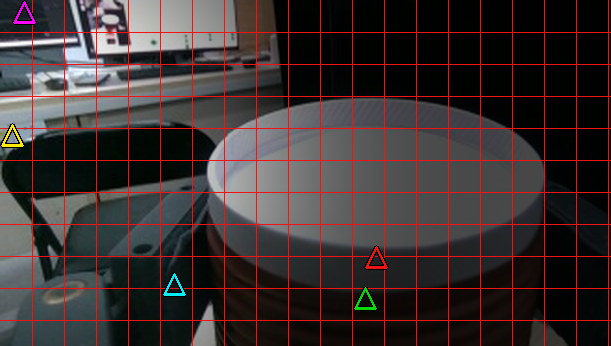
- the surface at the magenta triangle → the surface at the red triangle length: 182.3 cm.
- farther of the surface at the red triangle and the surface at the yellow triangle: The surface at the yellow triangle.
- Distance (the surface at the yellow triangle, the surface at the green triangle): 146.8 cm.
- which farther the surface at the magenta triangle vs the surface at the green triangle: The surface at the magenta triangle.
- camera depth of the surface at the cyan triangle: 7.3 cm.
